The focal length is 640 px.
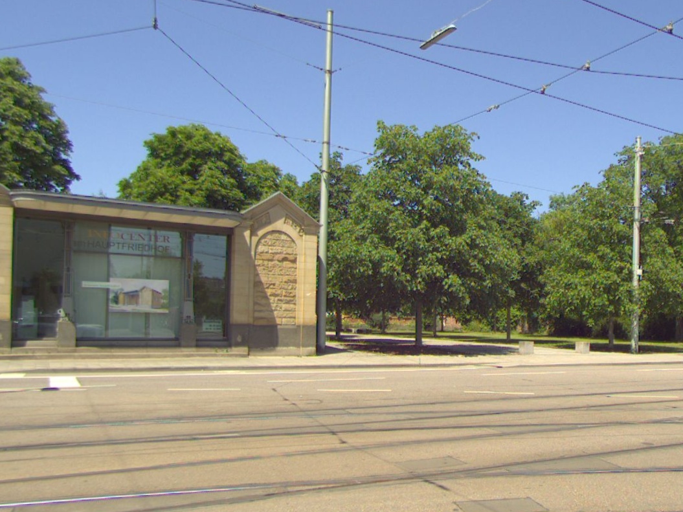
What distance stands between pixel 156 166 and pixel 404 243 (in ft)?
64.2

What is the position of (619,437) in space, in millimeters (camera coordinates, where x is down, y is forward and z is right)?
(2141, 7408, 3429)

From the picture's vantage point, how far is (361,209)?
1030 inches

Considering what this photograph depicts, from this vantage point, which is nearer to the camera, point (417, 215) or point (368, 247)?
point (368, 247)

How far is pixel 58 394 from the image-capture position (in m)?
10.8

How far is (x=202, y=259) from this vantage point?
85.3 feet

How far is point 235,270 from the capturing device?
2171 cm

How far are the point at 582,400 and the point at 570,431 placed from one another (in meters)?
3.30

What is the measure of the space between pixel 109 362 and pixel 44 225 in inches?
329

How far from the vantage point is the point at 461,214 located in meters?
25.1

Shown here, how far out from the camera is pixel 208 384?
12.6m

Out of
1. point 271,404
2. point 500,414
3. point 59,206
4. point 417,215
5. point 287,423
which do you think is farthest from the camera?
point 417,215

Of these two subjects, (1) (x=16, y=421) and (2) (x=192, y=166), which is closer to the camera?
(1) (x=16, y=421)

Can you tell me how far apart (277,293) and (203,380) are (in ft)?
30.6

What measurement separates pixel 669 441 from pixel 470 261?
17577 millimetres

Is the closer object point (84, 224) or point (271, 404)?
point (271, 404)

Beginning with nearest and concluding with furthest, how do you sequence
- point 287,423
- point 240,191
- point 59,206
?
point 287,423 → point 59,206 → point 240,191

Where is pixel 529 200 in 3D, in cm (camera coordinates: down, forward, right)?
(-342, 3958, 1188)

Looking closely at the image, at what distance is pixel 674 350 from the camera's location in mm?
27820

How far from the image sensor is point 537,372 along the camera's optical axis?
52.5 feet

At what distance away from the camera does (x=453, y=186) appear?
24.8 metres

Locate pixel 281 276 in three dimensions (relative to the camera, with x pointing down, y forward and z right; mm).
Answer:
(709, 22401, -1996)

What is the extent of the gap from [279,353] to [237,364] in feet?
9.00
